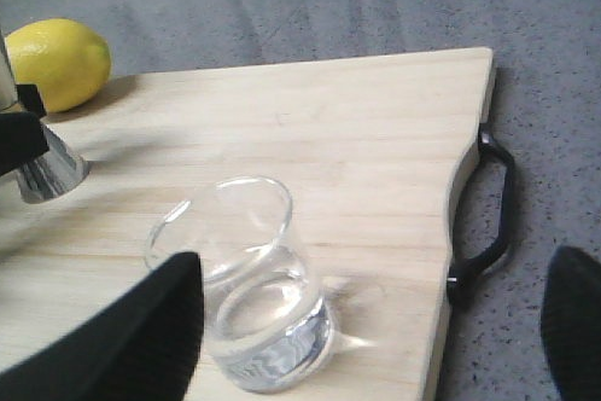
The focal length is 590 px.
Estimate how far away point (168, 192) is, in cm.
32.5
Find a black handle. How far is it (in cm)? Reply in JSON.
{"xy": [465, 272], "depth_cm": 23.4}
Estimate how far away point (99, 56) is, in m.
0.426
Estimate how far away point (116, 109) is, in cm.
42.8
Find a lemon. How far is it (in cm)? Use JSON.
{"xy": [59, 54], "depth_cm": 40.5}
